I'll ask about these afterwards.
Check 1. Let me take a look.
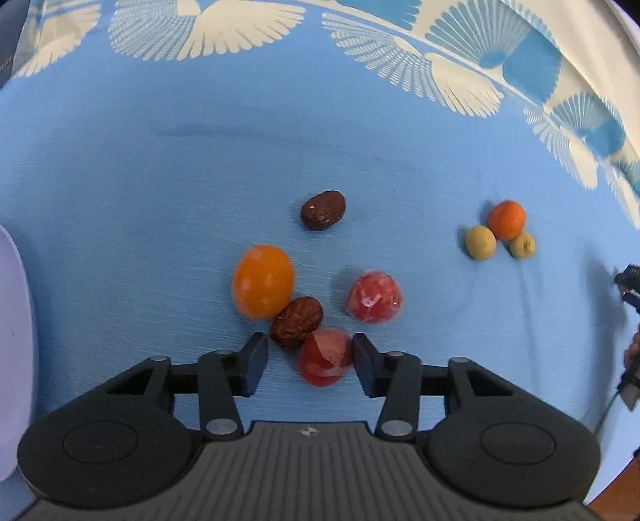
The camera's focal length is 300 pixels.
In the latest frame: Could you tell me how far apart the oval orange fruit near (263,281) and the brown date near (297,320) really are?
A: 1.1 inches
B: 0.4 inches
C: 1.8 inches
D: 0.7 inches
A
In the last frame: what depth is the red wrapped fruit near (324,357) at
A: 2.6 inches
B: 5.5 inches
B
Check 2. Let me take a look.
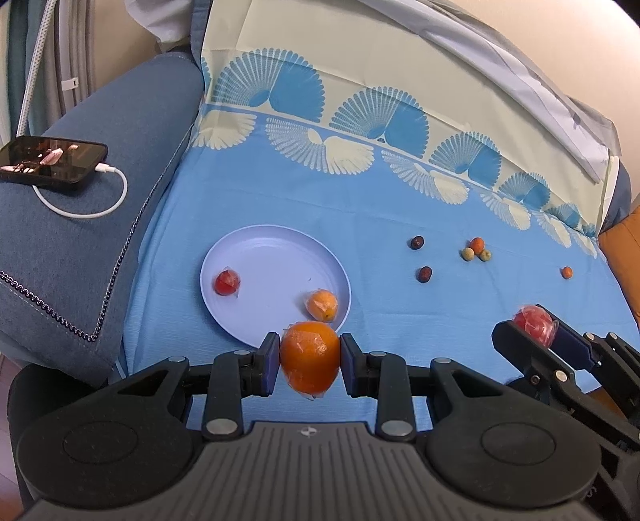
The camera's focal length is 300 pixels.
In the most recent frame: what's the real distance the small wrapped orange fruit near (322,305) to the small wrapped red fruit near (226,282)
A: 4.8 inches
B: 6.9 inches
A
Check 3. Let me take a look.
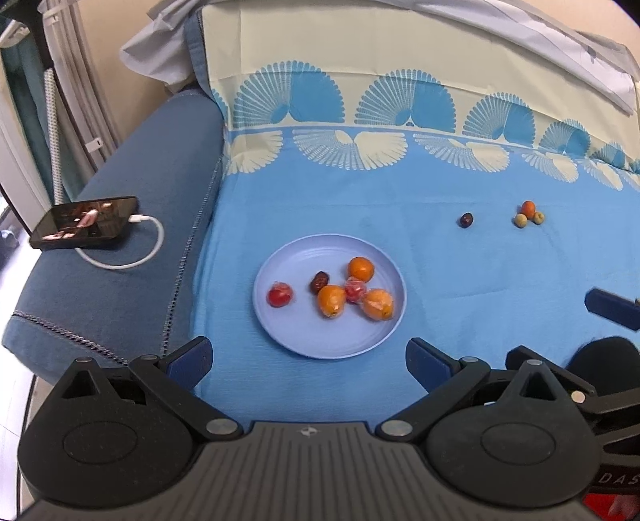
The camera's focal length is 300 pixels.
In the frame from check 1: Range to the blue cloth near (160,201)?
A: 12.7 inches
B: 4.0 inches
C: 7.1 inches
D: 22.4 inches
C
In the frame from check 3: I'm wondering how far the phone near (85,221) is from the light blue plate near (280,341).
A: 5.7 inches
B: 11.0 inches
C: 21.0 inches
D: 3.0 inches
B
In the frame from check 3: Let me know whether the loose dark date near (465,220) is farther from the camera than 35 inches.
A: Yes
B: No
B
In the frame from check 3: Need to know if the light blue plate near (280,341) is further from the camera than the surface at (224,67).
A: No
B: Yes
A
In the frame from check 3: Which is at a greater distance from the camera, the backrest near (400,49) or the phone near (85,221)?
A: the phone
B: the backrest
B
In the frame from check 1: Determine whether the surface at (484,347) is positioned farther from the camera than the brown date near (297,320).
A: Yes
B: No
A
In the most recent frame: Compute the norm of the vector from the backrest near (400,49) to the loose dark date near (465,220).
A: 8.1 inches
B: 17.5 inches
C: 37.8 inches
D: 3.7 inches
B
